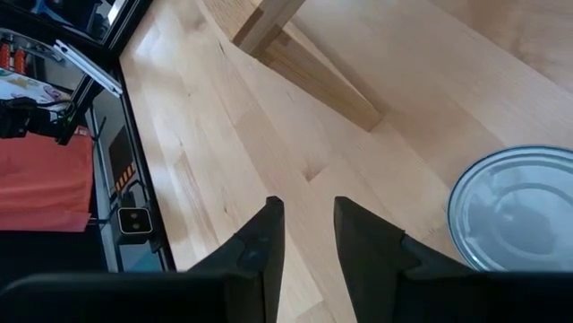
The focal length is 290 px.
[request] Which one's nearer, the spot at pixel 319,82 or the spot at pixel 144,117?
[reply] the spot at pixel 319,82
[request] What's the depth to the silver-topped tin at 514,211?
[reply] ~6.6 inches
[request] Could you tell me how far apart the spot at pixel 319,82 and the silver-topped tin at 514,211 really are?
[reply] ~5.5 inches
[request] Estimate the distance from the camera to the spot at pixel 387,242.
[reply] ~2.7 inches
[request] How long would a straight line from the spot at pixel 171,179 to the spot at pixel 229,170 be?
[reply] ~5.0 inches
